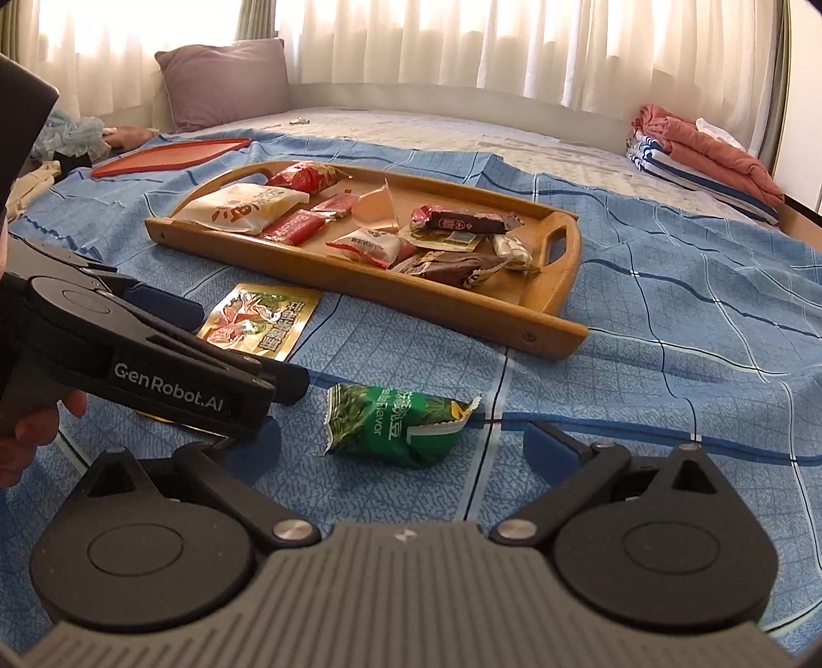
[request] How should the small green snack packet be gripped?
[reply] Close the jaws gently around its middle so the contents aren't crushed and the wrapper doesn't tear.
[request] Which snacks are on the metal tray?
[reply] The tray is wooden, not metal; it holds assorted wrapped snacks.
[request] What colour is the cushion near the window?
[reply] Dusty purple
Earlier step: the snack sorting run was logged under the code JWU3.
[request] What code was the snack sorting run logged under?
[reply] JWU3
[request] Does the green pea packet at (x=400, y=424) measure wider than 60mm across? Answer yes or no.
[reply] no
